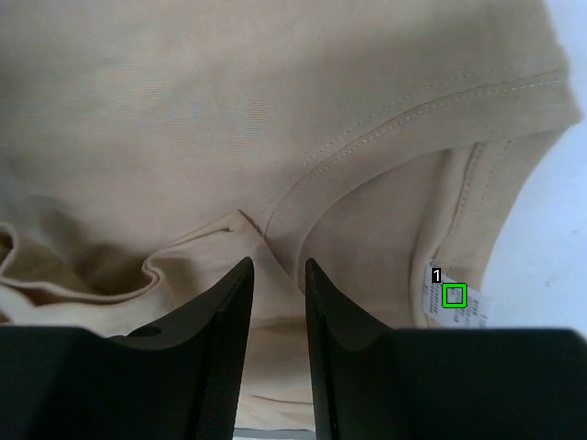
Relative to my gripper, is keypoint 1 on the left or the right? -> right
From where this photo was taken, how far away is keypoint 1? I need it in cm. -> 15.7
